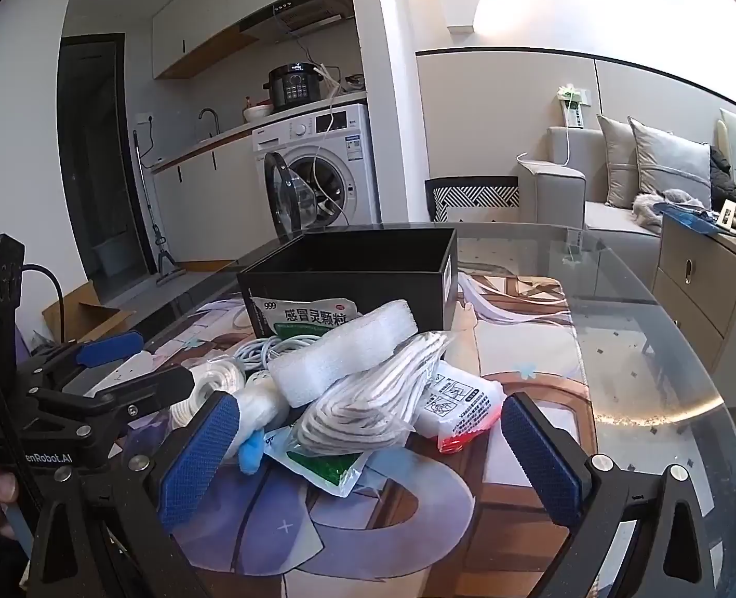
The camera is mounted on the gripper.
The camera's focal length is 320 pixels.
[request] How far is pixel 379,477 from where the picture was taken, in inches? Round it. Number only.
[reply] 6
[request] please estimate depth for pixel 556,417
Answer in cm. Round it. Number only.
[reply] 16
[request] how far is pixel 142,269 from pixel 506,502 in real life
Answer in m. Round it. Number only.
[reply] 2.91
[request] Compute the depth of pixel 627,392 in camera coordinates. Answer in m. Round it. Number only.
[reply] 0.16
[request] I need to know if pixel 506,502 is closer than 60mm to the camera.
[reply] Nope.
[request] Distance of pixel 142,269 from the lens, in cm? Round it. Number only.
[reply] 222
